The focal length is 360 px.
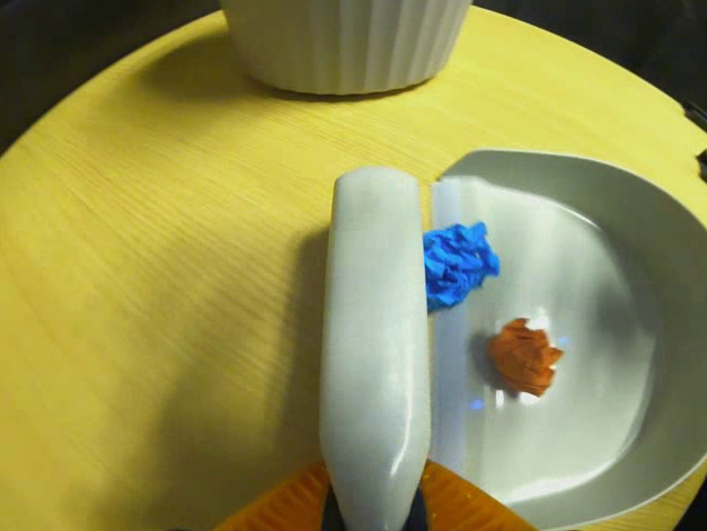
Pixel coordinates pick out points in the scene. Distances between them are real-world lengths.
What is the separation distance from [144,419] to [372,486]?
12.1 cm

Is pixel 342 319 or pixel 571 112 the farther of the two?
pixel 571 112

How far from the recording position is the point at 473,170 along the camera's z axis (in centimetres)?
19.2

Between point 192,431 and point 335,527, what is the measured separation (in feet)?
0.305

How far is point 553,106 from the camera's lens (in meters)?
0.227

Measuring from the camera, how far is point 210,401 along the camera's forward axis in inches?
5.73

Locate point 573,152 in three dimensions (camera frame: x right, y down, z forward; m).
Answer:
(0.156, -0.098, 0.211)

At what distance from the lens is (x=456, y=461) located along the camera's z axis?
13.6 cm

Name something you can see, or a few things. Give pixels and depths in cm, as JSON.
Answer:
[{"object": "lip", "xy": [450, 390], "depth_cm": 14.9}, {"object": "broom", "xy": [375, 338], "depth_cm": 11.2}, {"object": "dustpan", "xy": [608, 353], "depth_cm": 15.7}]

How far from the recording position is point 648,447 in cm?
12.4

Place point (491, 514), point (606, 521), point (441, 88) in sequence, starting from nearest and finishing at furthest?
point (491, 514), point (606, 521), point (441, 88)

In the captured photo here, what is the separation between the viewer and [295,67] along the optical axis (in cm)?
18.6

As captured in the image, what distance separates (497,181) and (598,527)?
0.253m

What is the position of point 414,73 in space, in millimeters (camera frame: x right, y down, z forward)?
(37, -144, 200)

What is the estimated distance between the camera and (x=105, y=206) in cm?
18.3

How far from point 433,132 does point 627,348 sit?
0.193 meters

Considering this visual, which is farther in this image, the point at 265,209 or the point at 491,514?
the point at 265,209

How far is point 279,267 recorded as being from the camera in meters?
0.173
